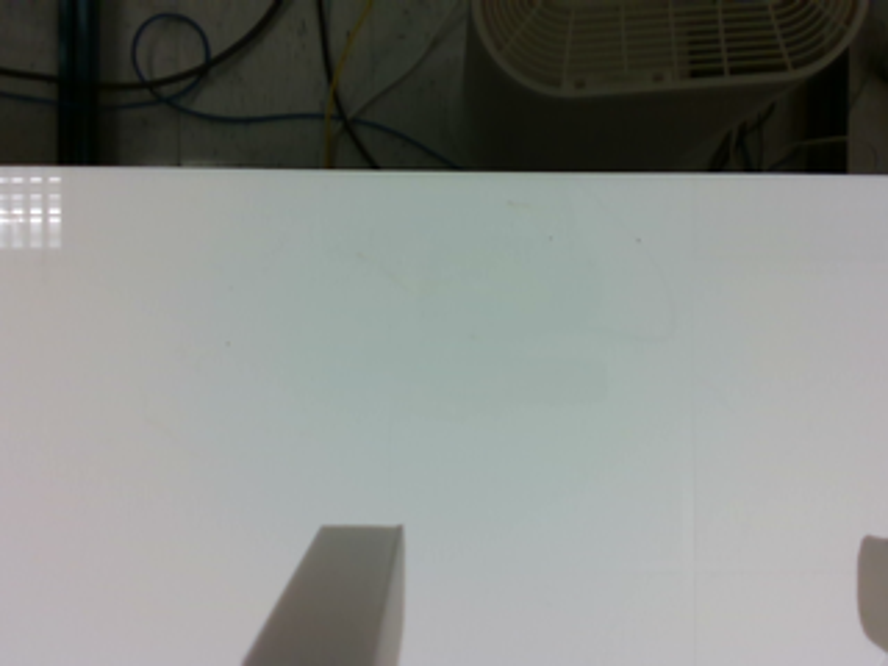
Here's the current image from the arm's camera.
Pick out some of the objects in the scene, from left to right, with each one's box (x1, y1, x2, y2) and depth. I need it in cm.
1. black cable: [0, 0, 283, 92], 129.5 cm
2. beige plastic air purifier: [458, 0, 866, 169], 86.0 cm
3. black cable: [710, 133, 733, 172], 134.0 cm

